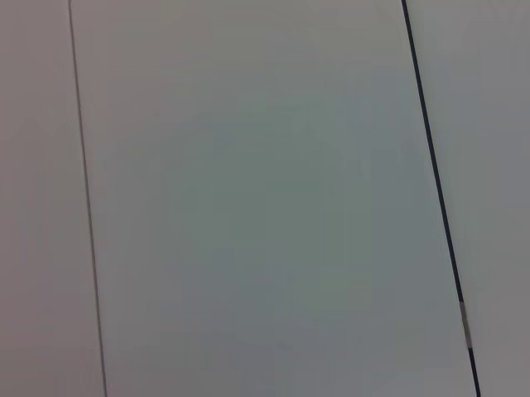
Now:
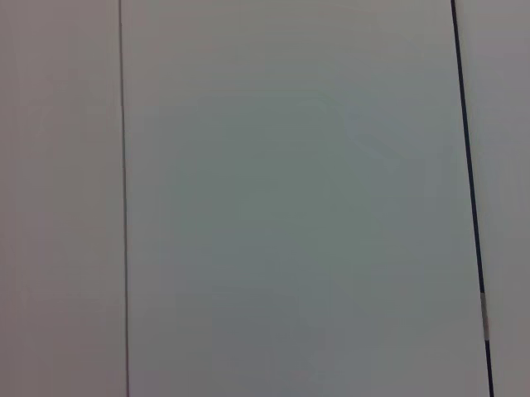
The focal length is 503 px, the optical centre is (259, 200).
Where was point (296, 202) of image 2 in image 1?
[267, 222]
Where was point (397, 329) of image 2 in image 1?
[379, 345]
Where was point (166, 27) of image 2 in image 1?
[123, 54]
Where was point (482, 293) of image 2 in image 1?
[461, 302]
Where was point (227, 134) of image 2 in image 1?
[192, 158]
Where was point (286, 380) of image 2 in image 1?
out of view
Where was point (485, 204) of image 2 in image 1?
[456, 211]
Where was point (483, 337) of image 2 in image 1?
[465, 345]
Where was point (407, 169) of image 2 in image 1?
[375, 181]
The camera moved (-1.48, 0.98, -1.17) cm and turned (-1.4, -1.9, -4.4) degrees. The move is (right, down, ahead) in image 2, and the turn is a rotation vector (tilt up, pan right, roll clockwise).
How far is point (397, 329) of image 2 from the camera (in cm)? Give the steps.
Same point in image 1: (379, 345)
Lens distortion: small
Without the rotation = (379, 345) rotated by (1.4, 1.9, 4.4) degrees = (385, 342)
Parallax in y = 342 - 329 = 13 px
Pixels from centre = 342 - 200 = 142 px
Depth = (focal length * move down - pixels from centre * move ahead) / parallax = (503 * 0.98 - 142 * (-1.17)) / 13 = (492.94 - (-166.14)) / 13 = 659.08 / 13 = 50.7 cm
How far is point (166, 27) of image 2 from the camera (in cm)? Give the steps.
Same point in image 1: (123, 54)
Lens distortion: small
Without the rotation = (123, 54) rotated by (1.4, 1.9, 4.4) degrees = (152, 32)
Parallax in x = 152 - 166 = -14 px
Pixels from centre = 152 - 259 = -107 px
Depth = (focal length * move right - pixels from centre * move ahead) / parallax = (503 * (-1.48) - (-107) * (-1.17)) / (-14) = (-744.44 - 125.19) / (-14) = -869.63 / (-14) = 62.1 cm
